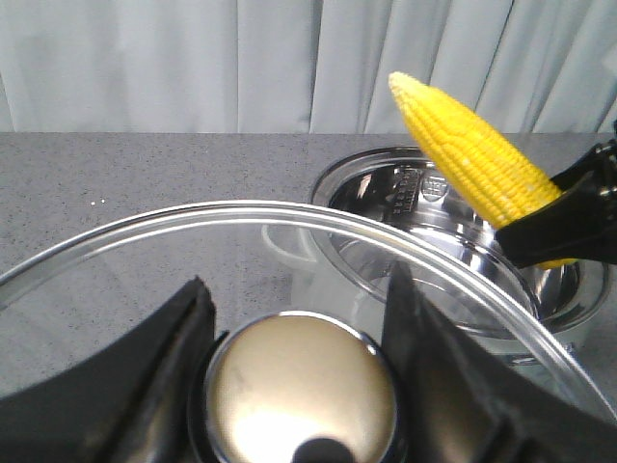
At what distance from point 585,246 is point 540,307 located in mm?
140

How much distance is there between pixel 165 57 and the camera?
2.178ft

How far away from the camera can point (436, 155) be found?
348 millimetres

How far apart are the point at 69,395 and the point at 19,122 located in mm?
734

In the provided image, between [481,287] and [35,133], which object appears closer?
[481,287]

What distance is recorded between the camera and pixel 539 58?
76.8cm

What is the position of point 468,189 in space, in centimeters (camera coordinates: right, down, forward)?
(11.2, -1.5, 33.5)

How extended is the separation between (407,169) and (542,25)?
0.439 meters

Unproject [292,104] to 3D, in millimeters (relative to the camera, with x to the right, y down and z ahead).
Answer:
(-26, -164, 737)

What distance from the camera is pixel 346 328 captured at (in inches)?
4.24

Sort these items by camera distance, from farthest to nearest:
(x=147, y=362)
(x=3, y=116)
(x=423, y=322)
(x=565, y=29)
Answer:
(x=565, y=29) > (x=3, y=116) > (x=423, y=322) > (x=147, y=362)

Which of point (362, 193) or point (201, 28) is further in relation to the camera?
point (201, 28)

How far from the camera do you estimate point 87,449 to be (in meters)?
0.060

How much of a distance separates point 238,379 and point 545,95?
2.831ft

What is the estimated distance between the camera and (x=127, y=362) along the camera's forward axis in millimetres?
80

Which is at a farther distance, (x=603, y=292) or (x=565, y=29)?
(x=565, y=29)

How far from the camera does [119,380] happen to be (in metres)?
0.075

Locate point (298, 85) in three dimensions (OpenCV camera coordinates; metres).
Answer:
(-0.017, -0.190, 0.719)

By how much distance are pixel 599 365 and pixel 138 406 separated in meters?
0.489

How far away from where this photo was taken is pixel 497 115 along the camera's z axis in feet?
2.692

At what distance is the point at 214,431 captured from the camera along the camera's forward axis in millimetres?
88

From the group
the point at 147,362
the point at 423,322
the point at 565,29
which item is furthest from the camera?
the point at 565,29

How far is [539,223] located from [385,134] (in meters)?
0.514
